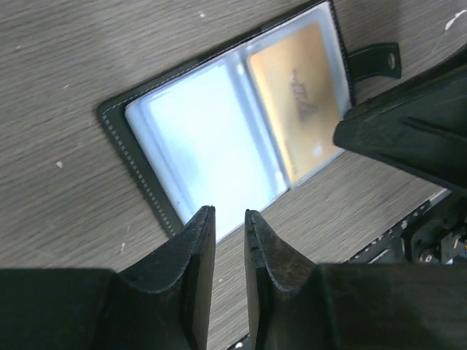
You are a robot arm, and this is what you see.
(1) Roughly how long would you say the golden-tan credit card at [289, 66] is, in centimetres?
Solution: About 8.7 centimetres.
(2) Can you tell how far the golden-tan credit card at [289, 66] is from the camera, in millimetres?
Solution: About 201 millimetres from the camera.
